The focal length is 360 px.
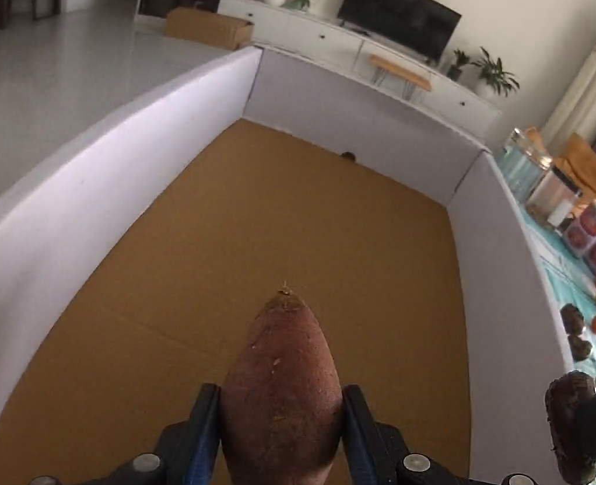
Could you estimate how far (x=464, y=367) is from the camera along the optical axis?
0.834 feet

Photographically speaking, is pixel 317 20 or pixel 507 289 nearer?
pixel 507 289

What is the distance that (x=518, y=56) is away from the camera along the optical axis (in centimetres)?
221.6

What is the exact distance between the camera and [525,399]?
17.4cm

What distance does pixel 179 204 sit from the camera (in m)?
0.273

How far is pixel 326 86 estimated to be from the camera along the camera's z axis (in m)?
0.381

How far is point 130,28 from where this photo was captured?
98.74 inches

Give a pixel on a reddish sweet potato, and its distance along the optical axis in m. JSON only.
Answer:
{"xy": [281, 417], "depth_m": 0.084}

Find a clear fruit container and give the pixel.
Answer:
(595, 233)

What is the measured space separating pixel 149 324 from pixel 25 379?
8.1 cm

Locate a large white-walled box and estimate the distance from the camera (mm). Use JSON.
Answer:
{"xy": [143, 137], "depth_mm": 207}

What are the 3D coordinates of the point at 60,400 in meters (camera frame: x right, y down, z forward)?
(-0.122, 0.076, 0.142)

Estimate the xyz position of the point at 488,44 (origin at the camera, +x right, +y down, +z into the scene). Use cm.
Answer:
(148.9, -162.6, 224.7)

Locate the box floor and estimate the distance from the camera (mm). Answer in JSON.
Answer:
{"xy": [283, 219], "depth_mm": 302}

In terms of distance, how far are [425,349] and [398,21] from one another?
2.861 meters

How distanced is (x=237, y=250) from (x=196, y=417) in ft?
0.600

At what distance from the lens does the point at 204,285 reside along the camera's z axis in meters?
0.227

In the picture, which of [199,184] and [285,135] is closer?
[199,184]

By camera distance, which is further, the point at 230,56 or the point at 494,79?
the point at 494,79

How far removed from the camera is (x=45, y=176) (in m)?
0.127

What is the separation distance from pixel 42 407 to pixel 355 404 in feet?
0.513
